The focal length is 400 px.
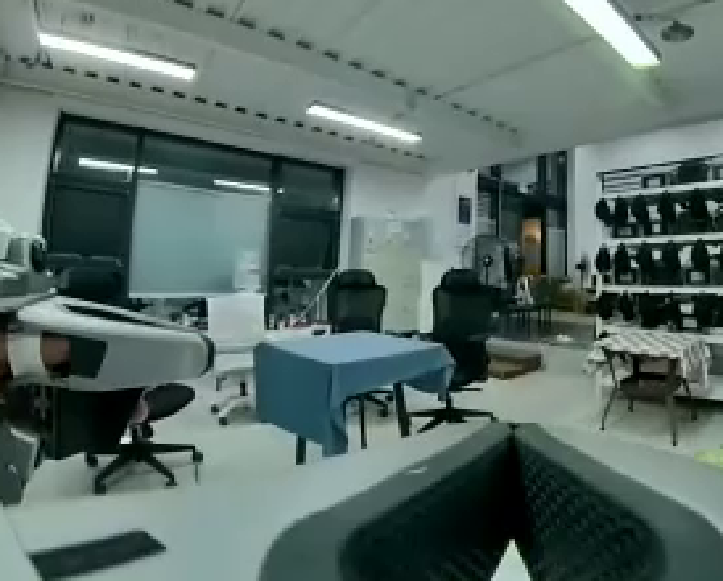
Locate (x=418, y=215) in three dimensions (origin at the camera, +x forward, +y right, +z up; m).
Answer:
(5.503, 0.755, 1.041)

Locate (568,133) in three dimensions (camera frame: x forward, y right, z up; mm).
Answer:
(3761, 2221, 1758)

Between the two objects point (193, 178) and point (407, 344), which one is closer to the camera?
point (407, 344)

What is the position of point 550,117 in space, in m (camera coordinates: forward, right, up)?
(3.659, 1.935, 1.872)

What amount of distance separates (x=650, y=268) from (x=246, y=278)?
4.147m

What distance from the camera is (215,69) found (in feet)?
11.704

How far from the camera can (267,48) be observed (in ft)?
9.536

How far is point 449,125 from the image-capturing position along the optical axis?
3.932m

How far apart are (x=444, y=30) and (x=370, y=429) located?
9.635 feet

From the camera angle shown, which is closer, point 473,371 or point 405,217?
point 473,371

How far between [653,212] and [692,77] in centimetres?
131.0

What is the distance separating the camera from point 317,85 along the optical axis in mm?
3725

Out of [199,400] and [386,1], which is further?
[199,400]

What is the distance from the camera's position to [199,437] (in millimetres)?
2866

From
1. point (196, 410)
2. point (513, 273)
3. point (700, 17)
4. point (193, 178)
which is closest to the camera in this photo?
point (700, 17)

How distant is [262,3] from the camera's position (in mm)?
2490

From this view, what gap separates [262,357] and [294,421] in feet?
1.354

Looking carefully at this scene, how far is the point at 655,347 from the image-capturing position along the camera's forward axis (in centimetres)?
211.6

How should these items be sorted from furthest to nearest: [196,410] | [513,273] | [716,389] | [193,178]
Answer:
[513,273], [193,178], [196,410], [716,389]

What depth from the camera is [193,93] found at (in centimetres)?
416.3

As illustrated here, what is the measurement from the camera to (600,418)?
2646 millimetres

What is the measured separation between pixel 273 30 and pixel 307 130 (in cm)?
220.3

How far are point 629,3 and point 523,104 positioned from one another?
1785mm
